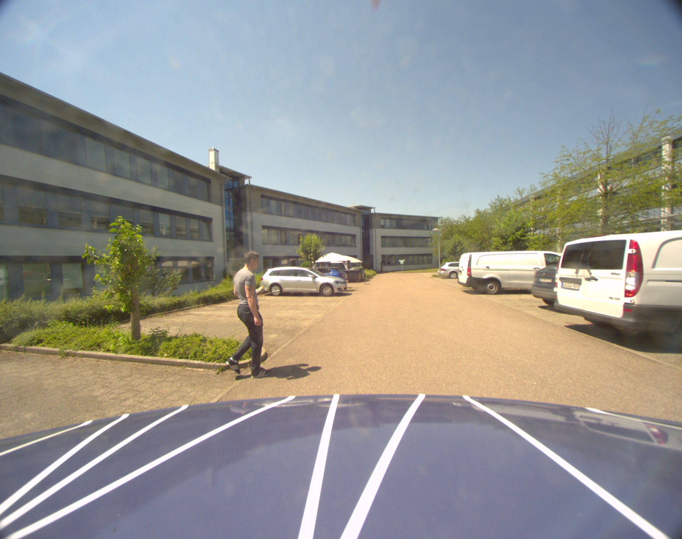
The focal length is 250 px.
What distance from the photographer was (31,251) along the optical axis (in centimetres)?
1050

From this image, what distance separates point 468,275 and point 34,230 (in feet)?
62.2

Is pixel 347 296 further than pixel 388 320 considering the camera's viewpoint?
Yes

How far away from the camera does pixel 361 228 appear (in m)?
40.1

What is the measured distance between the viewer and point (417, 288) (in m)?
16.0

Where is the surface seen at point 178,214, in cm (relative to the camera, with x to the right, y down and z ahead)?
(-1142, -389, 1755)

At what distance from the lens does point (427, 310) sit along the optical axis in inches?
338

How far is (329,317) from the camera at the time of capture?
26.4ft

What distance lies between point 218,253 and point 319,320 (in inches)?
668

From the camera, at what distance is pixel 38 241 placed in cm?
1074

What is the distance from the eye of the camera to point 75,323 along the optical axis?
229 inches

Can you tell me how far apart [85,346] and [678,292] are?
982 cm

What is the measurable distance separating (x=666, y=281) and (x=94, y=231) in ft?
65.1

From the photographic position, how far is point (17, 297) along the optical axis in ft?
33.5

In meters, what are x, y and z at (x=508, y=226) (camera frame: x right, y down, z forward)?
(8.52, -2.19, 12.97)

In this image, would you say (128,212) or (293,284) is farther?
(128,212)

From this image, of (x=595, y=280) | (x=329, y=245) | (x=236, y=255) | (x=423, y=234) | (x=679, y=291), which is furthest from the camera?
(x=423, y=234)

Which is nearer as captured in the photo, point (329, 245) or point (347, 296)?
point (347, 296)

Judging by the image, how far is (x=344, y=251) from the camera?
36696mm

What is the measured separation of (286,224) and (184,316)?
21.1 m

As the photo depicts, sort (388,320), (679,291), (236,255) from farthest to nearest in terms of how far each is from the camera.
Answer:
1. (236,255)
2. (388,320)
3. (679,291)

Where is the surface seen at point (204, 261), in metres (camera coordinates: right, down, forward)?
(-10.94, -0.64, 20.01)

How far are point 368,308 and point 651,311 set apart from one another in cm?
665
